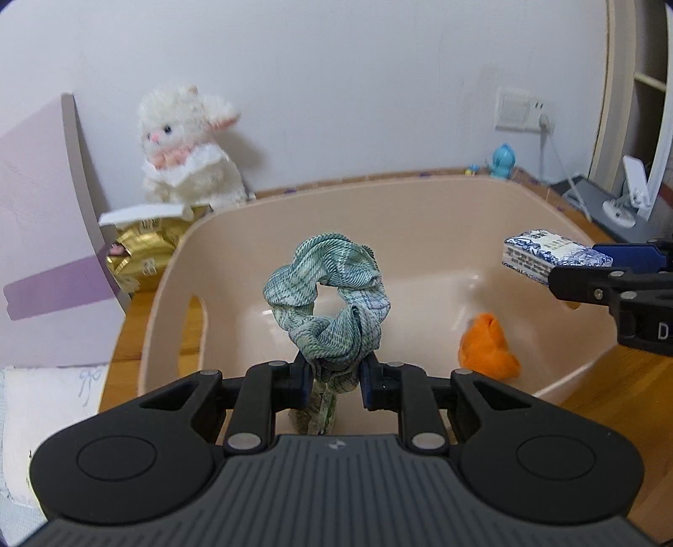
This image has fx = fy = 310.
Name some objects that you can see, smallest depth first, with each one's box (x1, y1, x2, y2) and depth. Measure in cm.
- orange cloth: [458, 313, 521, 380]; 22.0 cm
- beige plastic basket: [139, 176, 616, 433]; 29.3 cm
- gold snack bag: [99, 204, 211, 293]; 32.7 cm
- white plush sheep: [138, 86, 247, 208]; 35.2 cm
- blue figurine: [488, 143, 516, 179]; 48.7 cm
- white wall socket: [495, 88, 553, 132]; 49.9 cm

